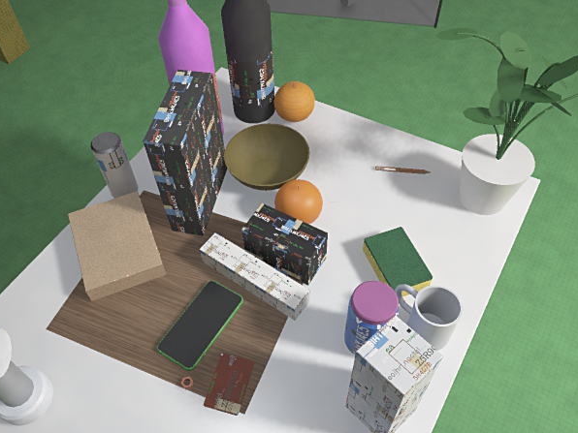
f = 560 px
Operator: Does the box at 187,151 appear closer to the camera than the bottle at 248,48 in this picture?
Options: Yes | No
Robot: Yes
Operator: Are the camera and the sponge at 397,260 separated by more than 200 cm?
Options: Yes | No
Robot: No
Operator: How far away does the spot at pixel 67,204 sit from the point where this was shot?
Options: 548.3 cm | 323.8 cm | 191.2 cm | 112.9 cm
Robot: 191.2 cm
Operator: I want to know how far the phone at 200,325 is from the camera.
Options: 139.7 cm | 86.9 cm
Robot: 86.9 cm
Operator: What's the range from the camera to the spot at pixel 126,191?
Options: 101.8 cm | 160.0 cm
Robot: 101.8 cm
